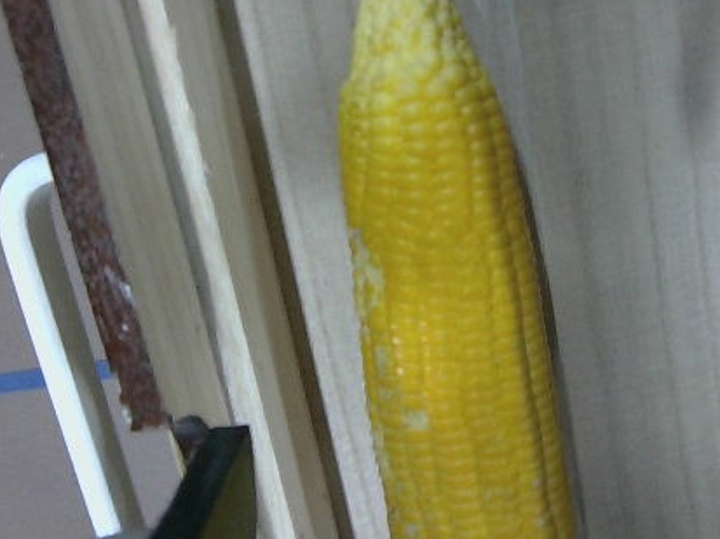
The end effector reaches the white handle at (46, 323) with its fingertips after moving 0.107 m left, 0.011 m up and 0.038 m forward.
In the end effector frame, the vertical misalignment between the approach axis and the corn at (454, 306) is 0.019 m up.
I need to move sideways to line up with the corn at (454, 306), and the move is 0.008 m left.
